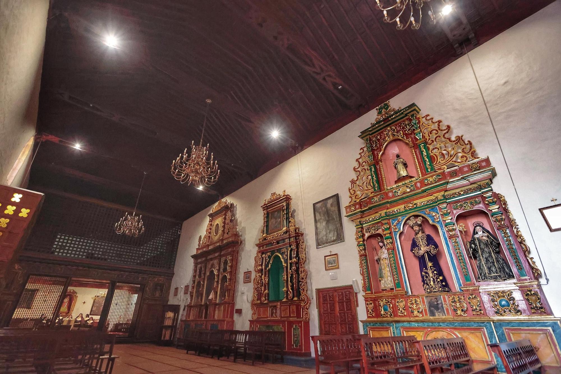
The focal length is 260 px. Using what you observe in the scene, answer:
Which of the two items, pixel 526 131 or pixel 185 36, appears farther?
pixel 185 36

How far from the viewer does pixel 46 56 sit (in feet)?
21.8

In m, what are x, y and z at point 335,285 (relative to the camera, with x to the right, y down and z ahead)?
(1.35, 2.40, 6.34)

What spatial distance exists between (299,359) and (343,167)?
4.98 meters

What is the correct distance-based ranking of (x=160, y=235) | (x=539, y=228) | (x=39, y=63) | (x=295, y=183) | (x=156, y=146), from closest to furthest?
(x=539, y=228) < (x=39, y=63) < (x=295, y=183) < (x=156, y=146) < (x=160, y=235)

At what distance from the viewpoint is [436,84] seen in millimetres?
6059

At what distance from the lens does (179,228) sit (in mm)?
15125

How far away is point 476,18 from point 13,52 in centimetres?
822

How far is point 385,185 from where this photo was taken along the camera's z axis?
6105 millimetres

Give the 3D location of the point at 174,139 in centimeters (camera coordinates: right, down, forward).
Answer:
(-376, -170, 920)

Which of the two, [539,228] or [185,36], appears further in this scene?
[185,36]

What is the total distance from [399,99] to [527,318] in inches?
201

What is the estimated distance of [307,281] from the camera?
7.08m

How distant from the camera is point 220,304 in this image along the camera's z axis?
373 inches

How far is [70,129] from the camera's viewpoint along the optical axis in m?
9.20

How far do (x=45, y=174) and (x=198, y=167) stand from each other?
377 inches

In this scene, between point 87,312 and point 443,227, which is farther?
point 87,312

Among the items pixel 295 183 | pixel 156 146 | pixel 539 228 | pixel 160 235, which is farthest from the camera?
pixel 160 235

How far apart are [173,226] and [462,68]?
47.9ft

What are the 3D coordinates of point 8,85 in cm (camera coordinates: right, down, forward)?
(-377, -141, 360)

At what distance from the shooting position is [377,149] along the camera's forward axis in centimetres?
651

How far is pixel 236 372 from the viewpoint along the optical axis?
4871 millimetres

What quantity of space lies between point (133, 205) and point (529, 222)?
15383mm
